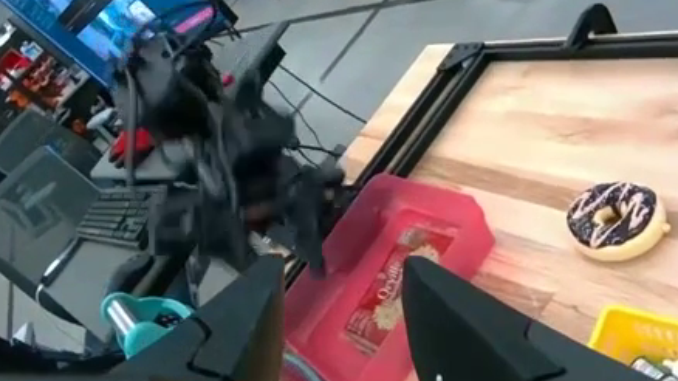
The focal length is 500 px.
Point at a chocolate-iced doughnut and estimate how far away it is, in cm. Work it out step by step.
Pixel: (615, 217)
Edge pixels: (601, 184), (634, 256)
Apparent size = √((634 − 601)² + (256 − 184)²) = 79 px
Actual size ≈ 7.9 cm
Distance from the camera = focal length × actual size / apparent size = 500 × 7.9 / 79 = 50.0 cm
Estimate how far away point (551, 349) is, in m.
0.066
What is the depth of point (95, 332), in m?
0.982
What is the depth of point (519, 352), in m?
0.065
